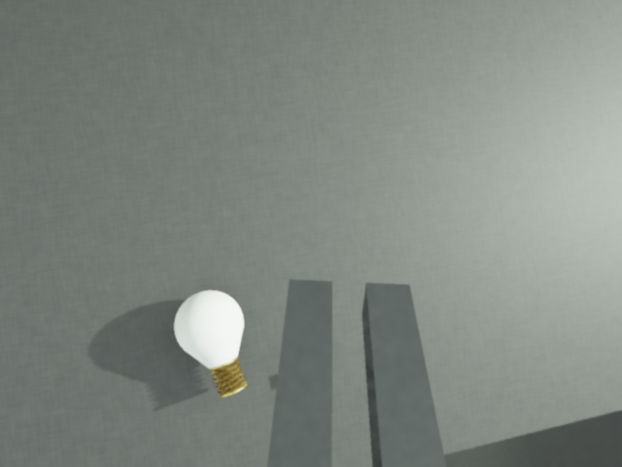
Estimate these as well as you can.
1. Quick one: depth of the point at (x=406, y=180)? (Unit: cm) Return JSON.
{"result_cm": 43.5}
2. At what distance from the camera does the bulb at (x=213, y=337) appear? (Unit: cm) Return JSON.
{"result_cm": 33.8}
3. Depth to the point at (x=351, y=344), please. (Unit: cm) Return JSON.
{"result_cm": 41.0}
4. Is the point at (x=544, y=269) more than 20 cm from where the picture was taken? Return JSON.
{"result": true}
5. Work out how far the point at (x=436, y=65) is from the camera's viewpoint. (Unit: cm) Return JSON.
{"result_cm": 45.2}
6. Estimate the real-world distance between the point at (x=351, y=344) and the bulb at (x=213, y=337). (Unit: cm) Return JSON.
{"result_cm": 13.8}
